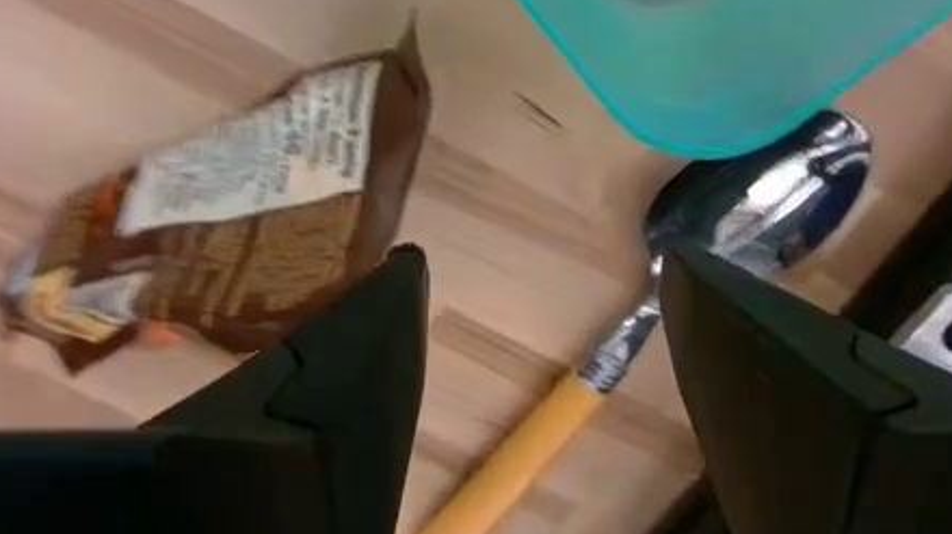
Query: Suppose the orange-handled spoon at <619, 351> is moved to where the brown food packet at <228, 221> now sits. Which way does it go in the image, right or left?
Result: left
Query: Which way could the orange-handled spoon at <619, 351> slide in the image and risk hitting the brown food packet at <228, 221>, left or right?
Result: left
